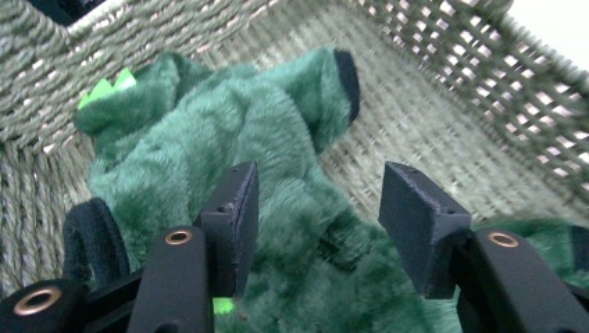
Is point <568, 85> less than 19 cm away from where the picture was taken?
Yep
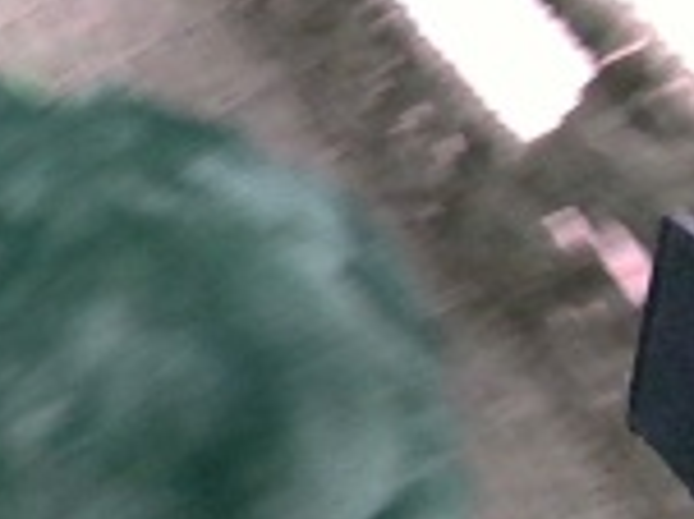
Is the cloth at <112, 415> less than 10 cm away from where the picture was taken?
Nope
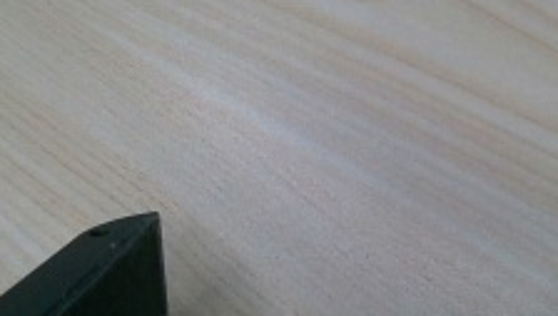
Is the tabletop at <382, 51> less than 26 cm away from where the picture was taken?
Yep
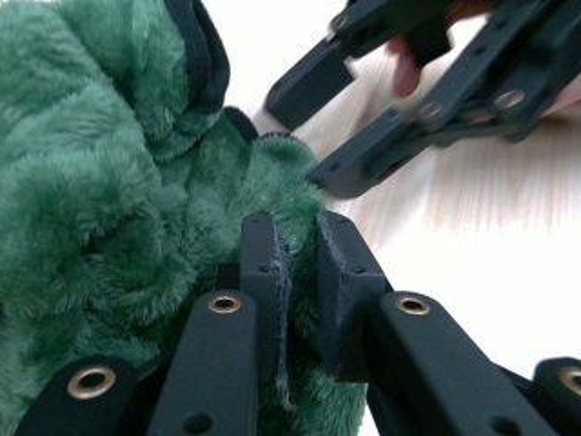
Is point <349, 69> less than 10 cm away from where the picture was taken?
Nope
